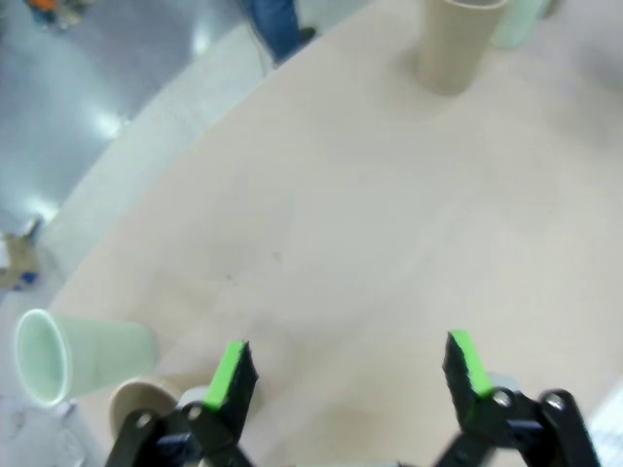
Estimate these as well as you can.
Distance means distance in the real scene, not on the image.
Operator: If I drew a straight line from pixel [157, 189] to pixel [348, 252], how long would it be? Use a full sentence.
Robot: The actual distance between pixel [157, 189] and pixel [348, 252] is close to 259 mm.
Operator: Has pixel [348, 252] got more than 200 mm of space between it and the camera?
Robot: Yes.
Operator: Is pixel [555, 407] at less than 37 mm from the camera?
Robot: No.
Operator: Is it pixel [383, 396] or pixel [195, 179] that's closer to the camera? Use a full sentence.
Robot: Between pixel [383, 396] and pixel [195, 179], the one closer to the camera is pixel [383, 396].
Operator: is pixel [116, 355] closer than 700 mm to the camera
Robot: Yes.
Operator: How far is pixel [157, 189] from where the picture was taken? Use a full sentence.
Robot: Looking through the camera, pixel [157, 189] is about 427 mm away.
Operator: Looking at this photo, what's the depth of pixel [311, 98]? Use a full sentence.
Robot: In this image, the depth of pixel [311, 98] is roughly 411 mm.
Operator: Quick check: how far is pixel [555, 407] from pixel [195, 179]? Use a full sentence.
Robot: The distance separating pixel [555, 407] and pixel [195, 179] is roughly 423 mm.
